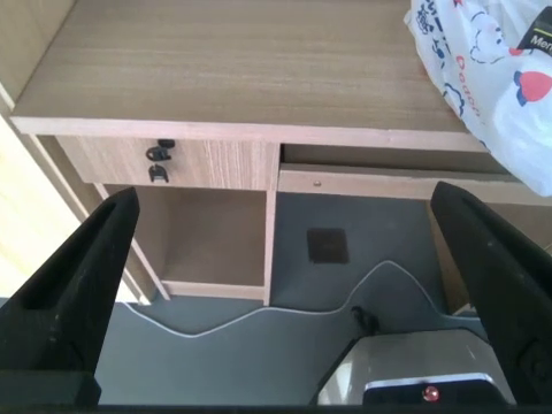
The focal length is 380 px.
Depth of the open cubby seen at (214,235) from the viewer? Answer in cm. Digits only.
98.4
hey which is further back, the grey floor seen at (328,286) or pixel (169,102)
grey floor seen at (328,286)
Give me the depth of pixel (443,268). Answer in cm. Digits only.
108.0
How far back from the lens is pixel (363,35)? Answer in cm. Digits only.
53.0
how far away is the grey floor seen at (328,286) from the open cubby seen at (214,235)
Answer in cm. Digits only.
34.5
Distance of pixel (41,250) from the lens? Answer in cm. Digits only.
66.7
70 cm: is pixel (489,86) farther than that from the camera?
No
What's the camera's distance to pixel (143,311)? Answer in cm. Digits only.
97.6
